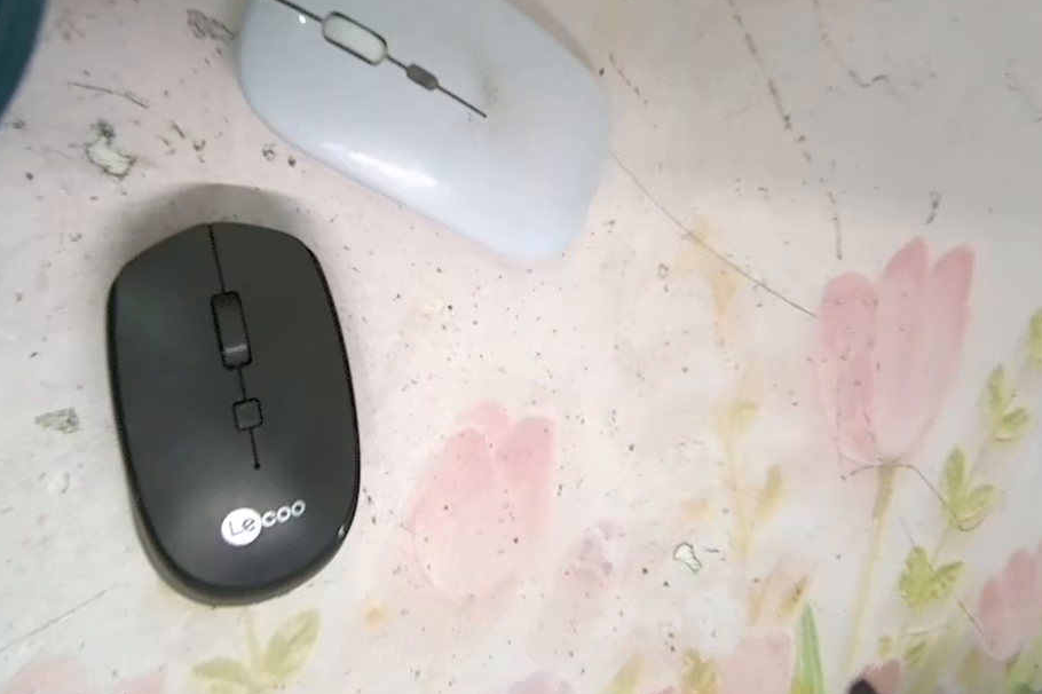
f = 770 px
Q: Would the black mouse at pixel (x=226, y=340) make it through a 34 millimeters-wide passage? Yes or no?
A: No
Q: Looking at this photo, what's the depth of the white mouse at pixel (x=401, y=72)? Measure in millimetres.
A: 190
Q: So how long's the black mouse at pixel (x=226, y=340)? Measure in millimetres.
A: 91
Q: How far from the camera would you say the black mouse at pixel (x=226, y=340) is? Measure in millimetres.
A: 187
